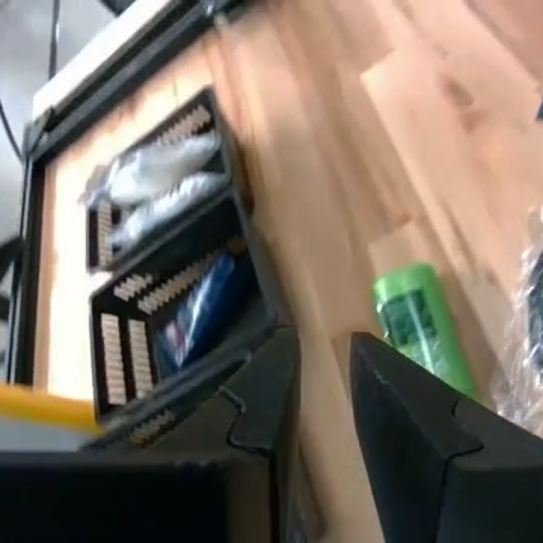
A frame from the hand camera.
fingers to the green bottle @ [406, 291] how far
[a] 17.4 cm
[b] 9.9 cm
a
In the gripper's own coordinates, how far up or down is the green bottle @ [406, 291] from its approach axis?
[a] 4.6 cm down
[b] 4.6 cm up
a
